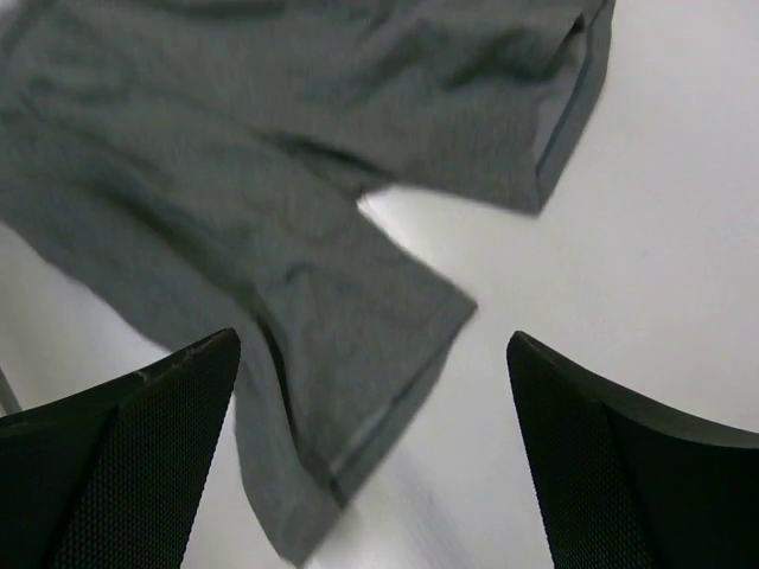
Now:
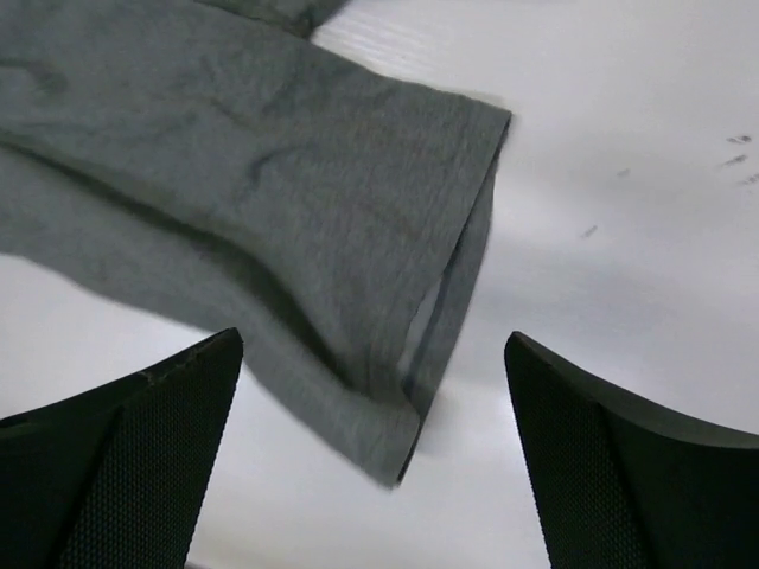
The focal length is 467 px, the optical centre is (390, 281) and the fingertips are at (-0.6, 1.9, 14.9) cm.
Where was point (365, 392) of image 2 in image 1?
[310, 472]
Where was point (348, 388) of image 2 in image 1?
[300, 462]
